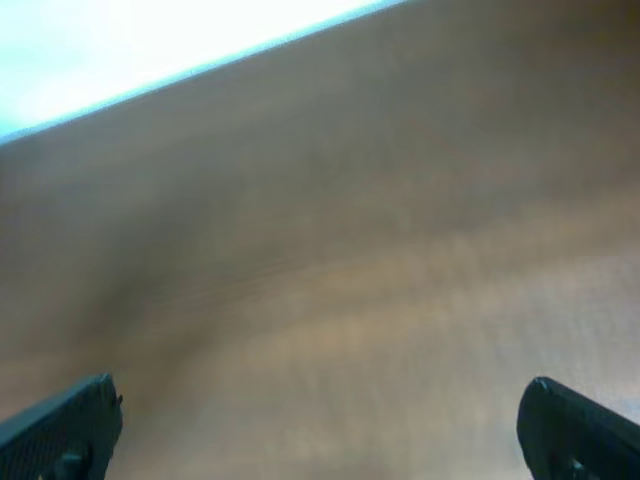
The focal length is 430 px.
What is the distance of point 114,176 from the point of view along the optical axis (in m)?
0.634

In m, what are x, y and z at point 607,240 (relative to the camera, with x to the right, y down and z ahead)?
(0.278, 0.001, 0.416)

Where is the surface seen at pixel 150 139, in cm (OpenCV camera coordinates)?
(-25.8, -15.3, 65.5)

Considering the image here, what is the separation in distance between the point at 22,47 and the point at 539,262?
745 millimetres

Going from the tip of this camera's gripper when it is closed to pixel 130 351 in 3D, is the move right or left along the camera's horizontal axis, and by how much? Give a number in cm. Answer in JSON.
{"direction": "left", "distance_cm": 21.4}

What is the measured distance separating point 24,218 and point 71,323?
0.224 meters

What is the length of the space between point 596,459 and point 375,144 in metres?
0.496

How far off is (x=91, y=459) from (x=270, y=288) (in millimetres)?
396

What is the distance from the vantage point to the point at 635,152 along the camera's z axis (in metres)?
0.451

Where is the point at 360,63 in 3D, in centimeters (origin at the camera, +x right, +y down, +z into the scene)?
(5.9, -25.4, 62.0)

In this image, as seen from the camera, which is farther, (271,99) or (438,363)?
(271,99)

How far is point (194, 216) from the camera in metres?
0.558

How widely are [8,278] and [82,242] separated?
11.5 cm

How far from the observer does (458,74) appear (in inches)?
22.22

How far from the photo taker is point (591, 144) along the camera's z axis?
0.469 m

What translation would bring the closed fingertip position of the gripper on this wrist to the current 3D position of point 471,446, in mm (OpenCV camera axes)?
(127, 138, 266)

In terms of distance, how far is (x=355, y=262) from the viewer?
0.470 metres

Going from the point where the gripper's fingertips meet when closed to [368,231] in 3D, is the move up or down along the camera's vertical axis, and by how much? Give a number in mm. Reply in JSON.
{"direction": "up", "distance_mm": 44}

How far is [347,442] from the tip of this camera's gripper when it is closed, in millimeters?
327

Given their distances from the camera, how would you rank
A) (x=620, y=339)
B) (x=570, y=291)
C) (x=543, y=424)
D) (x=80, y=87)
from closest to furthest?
(x=543, y=424)
(x=620, y=339)
(x=570, y=291)
(x=80, y=87)

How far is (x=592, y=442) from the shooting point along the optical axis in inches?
2.82

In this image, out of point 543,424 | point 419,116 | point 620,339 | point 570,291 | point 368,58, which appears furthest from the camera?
point 368,58

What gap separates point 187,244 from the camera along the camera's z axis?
1.764 feet

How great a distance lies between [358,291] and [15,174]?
2.006 feet

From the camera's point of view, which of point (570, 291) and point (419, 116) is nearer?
point (570, 291)

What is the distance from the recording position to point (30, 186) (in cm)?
67.3

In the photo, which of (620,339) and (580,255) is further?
(580,255)
